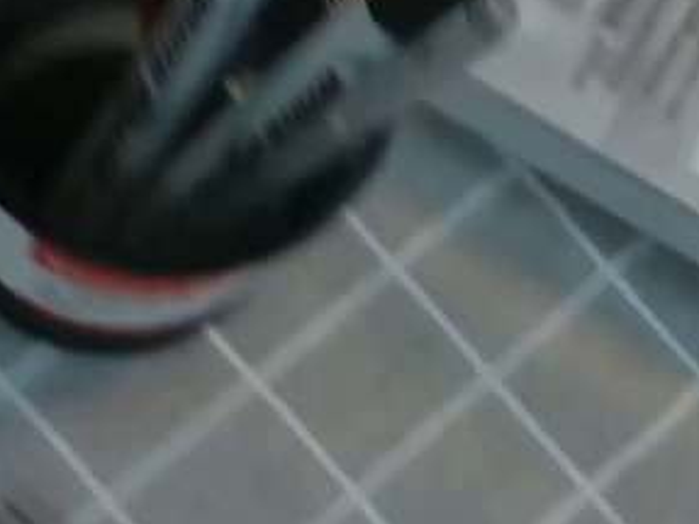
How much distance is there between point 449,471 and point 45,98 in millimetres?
139

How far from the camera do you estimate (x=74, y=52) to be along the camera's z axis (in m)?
0.30

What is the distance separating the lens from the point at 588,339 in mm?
388

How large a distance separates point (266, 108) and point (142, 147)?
0.094 ft

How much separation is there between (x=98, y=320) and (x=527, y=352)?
12.1 centimetres

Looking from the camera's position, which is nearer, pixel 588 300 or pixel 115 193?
pixel 115 193

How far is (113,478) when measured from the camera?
1.132 feet

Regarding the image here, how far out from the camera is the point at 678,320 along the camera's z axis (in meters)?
0.40

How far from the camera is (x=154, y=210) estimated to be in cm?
27.5

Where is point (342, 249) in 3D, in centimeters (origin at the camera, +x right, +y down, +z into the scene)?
(-0.2, -0.3, 37.8)

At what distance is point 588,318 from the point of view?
1.279 feet

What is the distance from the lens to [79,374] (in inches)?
13.79

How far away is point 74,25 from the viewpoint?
0.990 ft

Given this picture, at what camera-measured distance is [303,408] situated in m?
0.36

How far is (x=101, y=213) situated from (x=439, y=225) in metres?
0.13

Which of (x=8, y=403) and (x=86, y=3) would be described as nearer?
(x=86, y=3)

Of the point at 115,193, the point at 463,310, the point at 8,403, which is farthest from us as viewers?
the point at 463,310

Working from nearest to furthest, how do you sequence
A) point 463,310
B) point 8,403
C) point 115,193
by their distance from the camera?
point 115,193
point 8,403
point 463,310

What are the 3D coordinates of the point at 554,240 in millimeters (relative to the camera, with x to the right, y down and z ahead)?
(53, -6, 394)

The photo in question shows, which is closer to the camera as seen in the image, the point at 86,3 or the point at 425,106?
the point at 86,3

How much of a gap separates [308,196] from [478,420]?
118 mm

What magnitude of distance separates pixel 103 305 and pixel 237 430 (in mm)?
69

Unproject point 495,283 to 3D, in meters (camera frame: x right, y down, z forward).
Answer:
(0.038, 0.006, 0.386)
